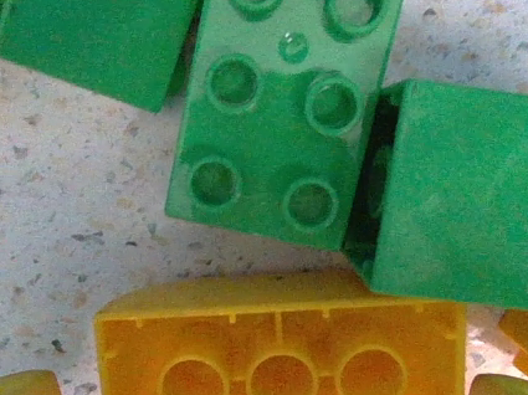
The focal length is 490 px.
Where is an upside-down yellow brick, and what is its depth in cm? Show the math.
Position in the image: (281, 388)
Edges: (101, 379), (463, 360)
Apparent span = sqrt((463 - 101)^2 + (379 - 360)^2) = 362 px
Physical span ≈ 6.3 cm
Depth = focal length * physical span / apparent span = 490 * 6.3 / 362 = 8.5 cm
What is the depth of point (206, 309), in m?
0.08
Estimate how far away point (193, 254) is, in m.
0.10
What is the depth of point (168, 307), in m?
0.08
